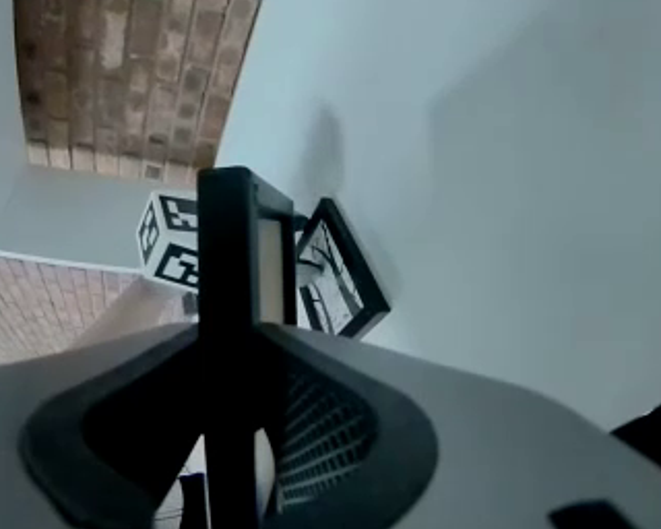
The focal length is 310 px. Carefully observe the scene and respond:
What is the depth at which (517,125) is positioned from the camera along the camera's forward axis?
0.597ft

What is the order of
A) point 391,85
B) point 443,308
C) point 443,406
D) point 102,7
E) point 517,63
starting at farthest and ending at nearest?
point 102,7, point 391,85, point 443,308, point 517,63, point 443,406

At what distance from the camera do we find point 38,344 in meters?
1.296

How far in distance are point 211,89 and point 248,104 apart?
0.111 metres

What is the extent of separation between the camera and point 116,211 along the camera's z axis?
1.699 ft

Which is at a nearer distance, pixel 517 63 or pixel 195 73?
pixel 517 63

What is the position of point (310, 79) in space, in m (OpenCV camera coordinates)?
(-0.018, -0.272, 0.416)

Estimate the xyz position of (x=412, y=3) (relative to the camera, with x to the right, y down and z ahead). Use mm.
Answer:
(94, -236, 237)

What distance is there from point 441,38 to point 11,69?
0.652 meters

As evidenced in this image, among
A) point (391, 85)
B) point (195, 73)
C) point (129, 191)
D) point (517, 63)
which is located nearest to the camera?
point (517, 63)

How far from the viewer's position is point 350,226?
1.136ft

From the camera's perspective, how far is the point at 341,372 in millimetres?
84

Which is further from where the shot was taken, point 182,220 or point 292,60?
point 292,60

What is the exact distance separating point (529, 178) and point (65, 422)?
23.3 centimetres

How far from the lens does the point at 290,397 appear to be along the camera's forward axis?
98mm

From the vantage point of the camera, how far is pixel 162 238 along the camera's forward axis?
0.243 meters

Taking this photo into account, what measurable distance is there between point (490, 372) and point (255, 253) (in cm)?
18.7

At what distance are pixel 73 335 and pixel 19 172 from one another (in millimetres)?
1221

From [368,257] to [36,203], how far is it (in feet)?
1.990

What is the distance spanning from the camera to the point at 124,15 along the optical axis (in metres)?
0.351

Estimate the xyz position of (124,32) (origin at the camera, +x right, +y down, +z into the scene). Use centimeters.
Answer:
(-35.7, -41.0, 37.5)

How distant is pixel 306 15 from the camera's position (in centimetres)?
40.7

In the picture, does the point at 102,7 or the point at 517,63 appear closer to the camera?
the point at 517,63
